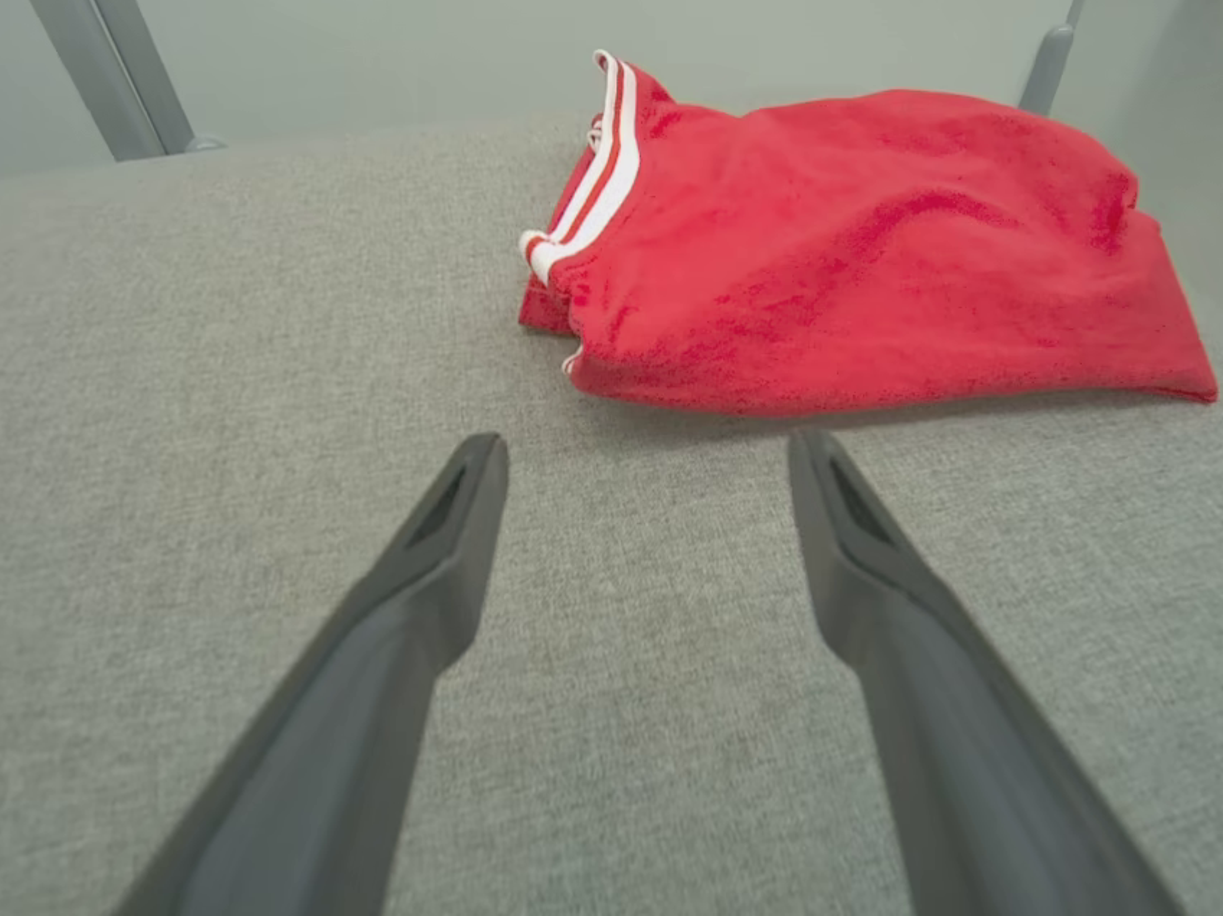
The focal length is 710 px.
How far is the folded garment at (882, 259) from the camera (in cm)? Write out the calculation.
Physical size ≈ 19.5 cm
Endpoints: (550, 219), (1185, 296)
Size in pixels = √((1185 - 550)² + (296 - 219)²) = 640 px
Depth = focal length · physical size / size in pixels = 710 · 19.5 / 640 = 21.6 cm
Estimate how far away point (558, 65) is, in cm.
66.1
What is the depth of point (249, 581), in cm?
16.5
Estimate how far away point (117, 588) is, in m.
0.16
